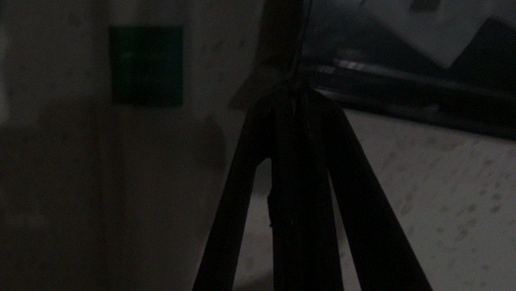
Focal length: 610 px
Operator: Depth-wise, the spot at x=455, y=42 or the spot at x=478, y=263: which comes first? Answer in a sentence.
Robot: The spot at x=455, y=42 is closest.
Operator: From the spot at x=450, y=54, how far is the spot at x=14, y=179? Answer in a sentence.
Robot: The distance is about 17.1 cm.
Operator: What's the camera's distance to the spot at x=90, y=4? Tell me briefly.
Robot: Estimated at 21.6 cm.
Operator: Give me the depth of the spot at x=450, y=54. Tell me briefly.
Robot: Approximately 21.6 cm.
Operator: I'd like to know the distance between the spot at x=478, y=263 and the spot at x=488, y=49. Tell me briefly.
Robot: Estimated: 8.8 cm.
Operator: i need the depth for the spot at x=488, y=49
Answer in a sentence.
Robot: The camera is 21.8 cm from the spot at x=488, y=49.
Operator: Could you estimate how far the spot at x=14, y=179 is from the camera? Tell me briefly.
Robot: Approximately 23.4 cm.
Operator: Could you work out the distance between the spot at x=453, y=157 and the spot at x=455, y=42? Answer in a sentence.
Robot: My estimate is 4.7 cm.
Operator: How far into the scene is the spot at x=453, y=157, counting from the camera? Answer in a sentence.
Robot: The camera is 23.5 cm from the spot at x=453, y=157.
